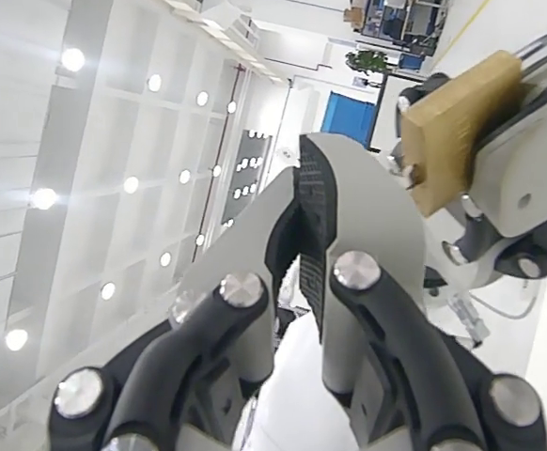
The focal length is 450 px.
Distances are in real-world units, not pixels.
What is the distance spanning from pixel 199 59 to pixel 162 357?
234.46 inches

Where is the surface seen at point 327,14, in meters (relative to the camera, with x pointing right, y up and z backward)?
(0.624, 2.373, -4.749)

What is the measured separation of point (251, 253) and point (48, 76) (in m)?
4.055

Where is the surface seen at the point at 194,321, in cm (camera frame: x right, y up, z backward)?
(-1.4, -1.6, -8.2)

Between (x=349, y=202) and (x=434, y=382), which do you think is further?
(x=349, y=202)

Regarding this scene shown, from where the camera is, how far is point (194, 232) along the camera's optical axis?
6.457 metres

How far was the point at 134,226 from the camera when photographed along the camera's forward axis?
5301 millimetres

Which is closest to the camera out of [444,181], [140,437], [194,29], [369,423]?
[140,437]

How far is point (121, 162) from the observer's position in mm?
4702

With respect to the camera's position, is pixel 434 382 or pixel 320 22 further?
pixel 320 22

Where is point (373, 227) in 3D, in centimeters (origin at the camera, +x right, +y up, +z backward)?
(2.2, 0.0, -9.8)

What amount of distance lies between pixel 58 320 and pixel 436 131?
4992 millimetres

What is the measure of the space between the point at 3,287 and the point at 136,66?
243.3cm

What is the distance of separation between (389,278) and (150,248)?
5791 millimetres

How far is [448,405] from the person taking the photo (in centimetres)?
6.9

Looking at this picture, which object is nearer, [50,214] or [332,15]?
[50,214]

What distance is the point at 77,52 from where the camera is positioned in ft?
12.360

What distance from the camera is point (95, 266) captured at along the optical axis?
4804 mm

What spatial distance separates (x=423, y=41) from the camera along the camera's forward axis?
5.089 meters

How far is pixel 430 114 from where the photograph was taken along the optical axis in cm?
10.6

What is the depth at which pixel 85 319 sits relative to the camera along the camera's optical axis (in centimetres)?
489.8

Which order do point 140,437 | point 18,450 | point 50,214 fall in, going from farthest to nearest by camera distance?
point 18,450 → point 50,214 → point 140,437

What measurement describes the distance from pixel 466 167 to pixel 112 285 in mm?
5407
